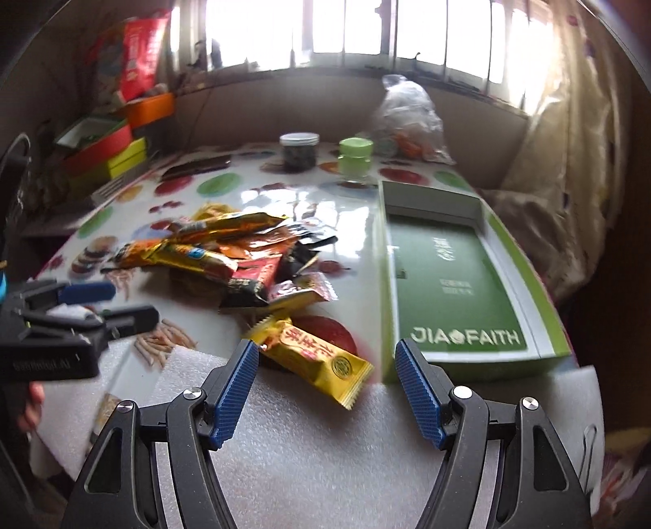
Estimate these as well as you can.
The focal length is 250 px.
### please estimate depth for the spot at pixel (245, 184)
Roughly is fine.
0.38 meters

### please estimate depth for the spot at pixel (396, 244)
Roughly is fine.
0.25 meters

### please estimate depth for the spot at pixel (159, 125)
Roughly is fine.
0.54 meters

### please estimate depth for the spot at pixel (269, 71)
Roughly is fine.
0.51 meters

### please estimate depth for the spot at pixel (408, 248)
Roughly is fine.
0.25 meters

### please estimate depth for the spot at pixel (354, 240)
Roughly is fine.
0.26 meters

